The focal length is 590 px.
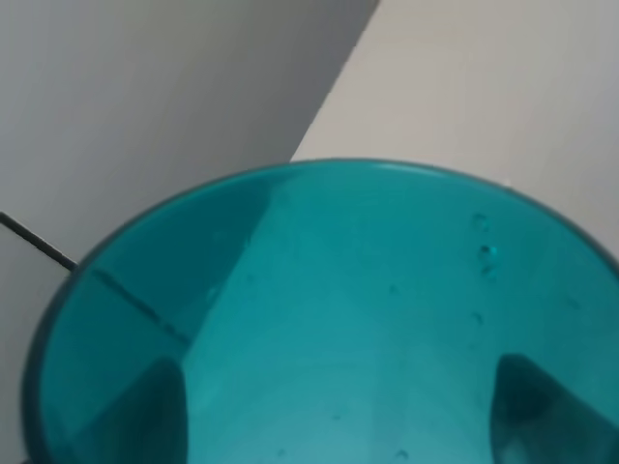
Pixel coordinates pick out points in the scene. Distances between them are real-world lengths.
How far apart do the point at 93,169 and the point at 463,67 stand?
0.264 m

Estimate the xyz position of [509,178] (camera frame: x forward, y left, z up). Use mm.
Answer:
(325, -110, 28)

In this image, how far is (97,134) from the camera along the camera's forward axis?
0.420 metres

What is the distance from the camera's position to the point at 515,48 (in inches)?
14.33

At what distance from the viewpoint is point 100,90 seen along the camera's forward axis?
0.413m

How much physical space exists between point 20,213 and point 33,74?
3.57 inches

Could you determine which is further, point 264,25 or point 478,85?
point 264,25

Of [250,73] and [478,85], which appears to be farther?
[250,73]

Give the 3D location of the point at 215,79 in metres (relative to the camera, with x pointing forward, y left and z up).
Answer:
(0.486, 0.077, 0.123)

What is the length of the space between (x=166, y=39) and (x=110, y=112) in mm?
71

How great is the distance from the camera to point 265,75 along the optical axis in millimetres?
526

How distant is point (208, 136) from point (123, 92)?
0.287ft

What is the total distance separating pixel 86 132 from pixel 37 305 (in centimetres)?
12.6

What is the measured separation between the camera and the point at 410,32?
40.7cm

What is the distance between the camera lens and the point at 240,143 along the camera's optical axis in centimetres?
52.5

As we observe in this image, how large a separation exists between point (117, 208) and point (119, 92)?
0.283ft

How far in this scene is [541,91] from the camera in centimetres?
34.3

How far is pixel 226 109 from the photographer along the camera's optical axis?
504 mm

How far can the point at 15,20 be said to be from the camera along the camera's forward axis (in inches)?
14.14

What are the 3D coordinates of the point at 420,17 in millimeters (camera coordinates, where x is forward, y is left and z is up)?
(410, -77, 146)
